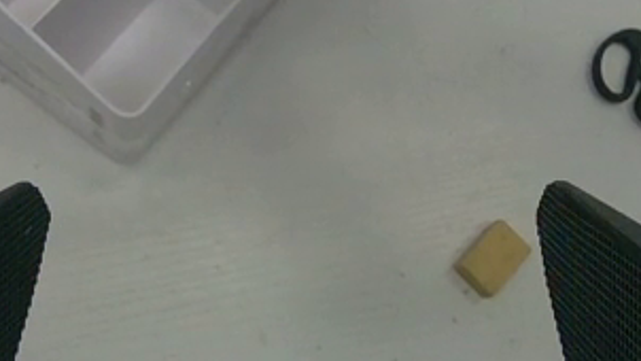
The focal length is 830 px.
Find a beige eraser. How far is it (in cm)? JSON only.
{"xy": [499, 251], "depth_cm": 39.9}
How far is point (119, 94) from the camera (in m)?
0.394
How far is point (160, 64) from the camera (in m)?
0.404
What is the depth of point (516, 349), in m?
0.396
